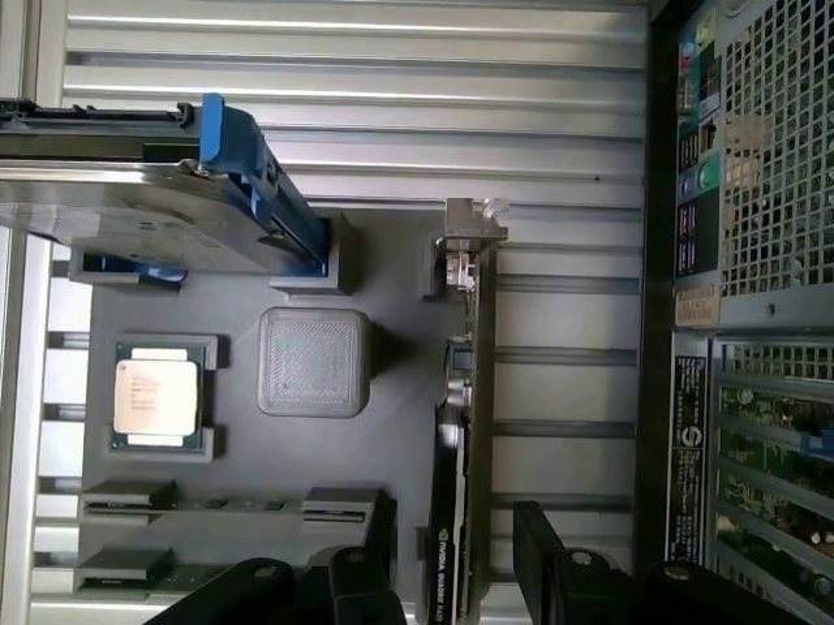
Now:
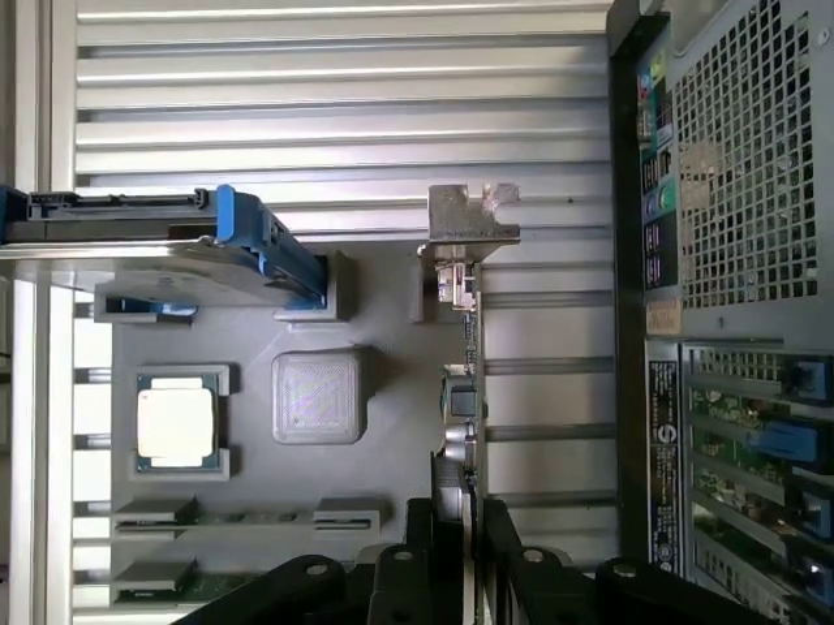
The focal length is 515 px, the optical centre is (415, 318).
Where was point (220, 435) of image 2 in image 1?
[204, 413]
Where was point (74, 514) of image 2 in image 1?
[39, 490]
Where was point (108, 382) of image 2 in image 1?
[85, 348]
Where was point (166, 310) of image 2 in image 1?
[152, 273]
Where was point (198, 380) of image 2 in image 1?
[183, 352]
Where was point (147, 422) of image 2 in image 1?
[125, 395]
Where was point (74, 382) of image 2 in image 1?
[48, 346]
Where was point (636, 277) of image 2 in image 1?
[666, 264]
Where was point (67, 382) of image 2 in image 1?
[39, 345]
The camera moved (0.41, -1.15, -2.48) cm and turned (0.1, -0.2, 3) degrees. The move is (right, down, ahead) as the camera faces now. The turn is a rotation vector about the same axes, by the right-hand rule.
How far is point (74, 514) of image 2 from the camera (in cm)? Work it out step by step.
Match in image 1: (39, 490)
Lens distortion: small
Corrected for the turn = (39, 490) rotated by (-0.1, 0.2, -3) degrees = (51, 510)
Shift in x = 51 − 74 = -23 px
Pixels from centre = 51 − 415 = -364 px
Depth = (focal length × move right − pixels from centre × move ahead) / shift = (515 × 0.41 − (-364) × (-2.48)) / (-23) = (211.15 − 902.72) / (-23) = -691.57 / (-23) = 30.1 cm
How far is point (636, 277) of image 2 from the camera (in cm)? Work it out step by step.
Match in image 1: (666, 264)
Lens distortion: small
Corrected for the turn = (666, 264) rotated by (-0.1, 0.2, -3) degrees = (665, 252)
Shift in x = 665 − 636 = 29 px
Pixels from centre = 665 − 415 = 250 px
Depth = (focal length × move right − pixels from centre × move ahead) / shift = (515 × 0.41 − 250 × (-2.48)) / 29 = (211.15 − (-620)) / 29 = 831.15 / 29 = 28.7 cm
